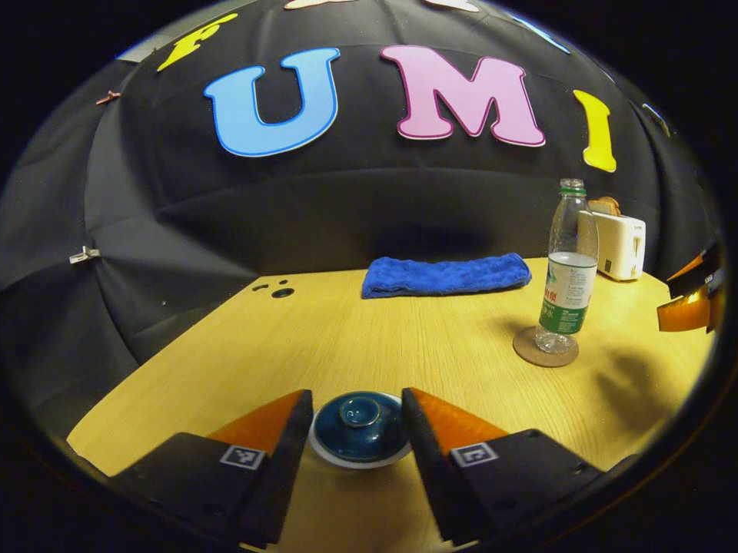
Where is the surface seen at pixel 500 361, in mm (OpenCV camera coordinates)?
(165, 117, 253)

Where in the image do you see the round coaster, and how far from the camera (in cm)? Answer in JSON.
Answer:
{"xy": [529, 350], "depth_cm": 25.6}

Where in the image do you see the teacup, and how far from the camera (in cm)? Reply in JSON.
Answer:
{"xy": [359, 453], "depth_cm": 10.1}

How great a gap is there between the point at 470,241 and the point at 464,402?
462mm

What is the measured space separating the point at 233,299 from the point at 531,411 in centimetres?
63.0

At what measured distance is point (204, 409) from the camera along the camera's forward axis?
7.61 inches

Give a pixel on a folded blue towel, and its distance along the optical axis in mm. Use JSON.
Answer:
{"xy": [443, 275], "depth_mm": 511}

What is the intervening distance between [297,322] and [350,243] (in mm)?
268

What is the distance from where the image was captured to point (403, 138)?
0.435 metres

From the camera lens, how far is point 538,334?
25.5cm

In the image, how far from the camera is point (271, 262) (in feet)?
2.027

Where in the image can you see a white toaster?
(620,246)

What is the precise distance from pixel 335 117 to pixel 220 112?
0.928 feet

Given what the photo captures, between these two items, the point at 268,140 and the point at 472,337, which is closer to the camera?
the point at 472,337

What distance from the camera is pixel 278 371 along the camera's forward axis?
0.909 feet

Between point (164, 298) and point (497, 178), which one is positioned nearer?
point (497, 178)

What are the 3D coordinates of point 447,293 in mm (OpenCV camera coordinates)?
(150, 35, 451)

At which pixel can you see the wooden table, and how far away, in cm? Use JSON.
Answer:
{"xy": [317, 338], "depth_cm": 35.3}

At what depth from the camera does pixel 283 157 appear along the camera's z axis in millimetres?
453

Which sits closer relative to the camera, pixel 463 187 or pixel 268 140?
pixel 268 140

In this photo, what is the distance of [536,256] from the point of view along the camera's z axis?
58.0cm

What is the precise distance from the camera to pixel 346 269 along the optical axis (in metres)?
0.630

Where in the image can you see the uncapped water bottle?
(569,284)
